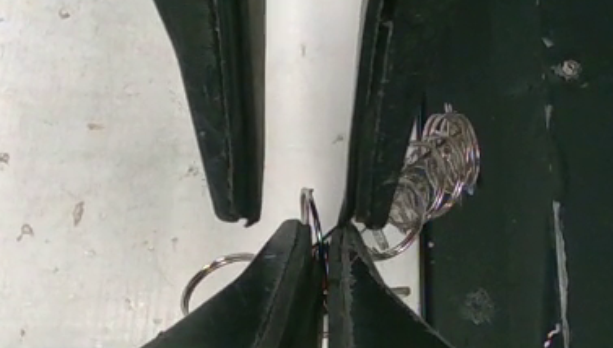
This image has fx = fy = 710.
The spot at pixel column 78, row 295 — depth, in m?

0.316 meters.

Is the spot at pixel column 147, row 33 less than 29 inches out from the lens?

Yes.

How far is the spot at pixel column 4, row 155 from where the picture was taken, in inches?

13.1 inches.

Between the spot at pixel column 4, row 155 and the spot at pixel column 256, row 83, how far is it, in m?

0.243 meters.

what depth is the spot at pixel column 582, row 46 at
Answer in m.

0.358 meters.

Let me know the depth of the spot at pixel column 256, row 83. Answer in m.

0.128 meters.

